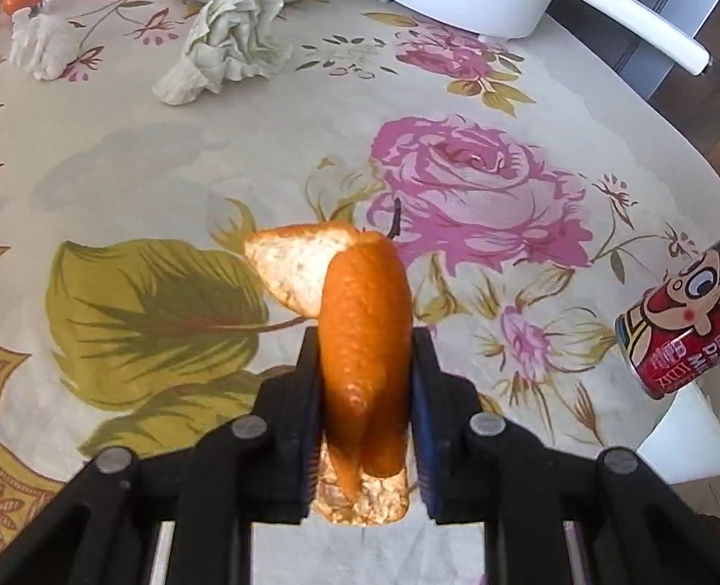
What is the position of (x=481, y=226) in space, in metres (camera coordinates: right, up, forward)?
(0.071, 0.037, 0.251)

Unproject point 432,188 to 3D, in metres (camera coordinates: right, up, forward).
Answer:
(0.043, 0.061, 0.255)

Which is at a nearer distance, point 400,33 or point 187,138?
point 187,138

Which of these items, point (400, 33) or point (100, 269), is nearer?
point (100, 269)

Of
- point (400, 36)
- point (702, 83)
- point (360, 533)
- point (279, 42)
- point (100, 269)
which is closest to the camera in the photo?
point (360, 533)

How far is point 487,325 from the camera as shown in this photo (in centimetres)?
22.3

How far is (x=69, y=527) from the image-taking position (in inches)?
2.23

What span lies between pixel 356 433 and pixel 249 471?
29mm

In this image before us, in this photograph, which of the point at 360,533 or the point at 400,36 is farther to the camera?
the point at 400,36

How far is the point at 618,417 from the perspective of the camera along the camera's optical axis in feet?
0.69

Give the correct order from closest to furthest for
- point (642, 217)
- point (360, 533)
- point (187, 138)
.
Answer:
point (360, 533) < point (187, 138) < point (642, 217)

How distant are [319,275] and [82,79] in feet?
0.81

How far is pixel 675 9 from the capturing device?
39.9cm

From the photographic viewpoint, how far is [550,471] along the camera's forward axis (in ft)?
0.23

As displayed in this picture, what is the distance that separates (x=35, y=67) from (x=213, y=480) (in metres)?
0.30

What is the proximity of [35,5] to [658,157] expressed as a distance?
594 millimetres

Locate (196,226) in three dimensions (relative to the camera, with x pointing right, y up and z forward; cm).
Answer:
(-8.0, 3.1, 20.7)

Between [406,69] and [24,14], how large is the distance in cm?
29.5

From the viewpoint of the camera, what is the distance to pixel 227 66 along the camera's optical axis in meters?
0.24

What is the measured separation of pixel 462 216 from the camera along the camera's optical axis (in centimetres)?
25.1

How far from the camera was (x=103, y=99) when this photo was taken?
22.7cm

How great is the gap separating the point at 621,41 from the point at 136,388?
71.2 centimetres

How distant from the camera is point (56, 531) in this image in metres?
0.05
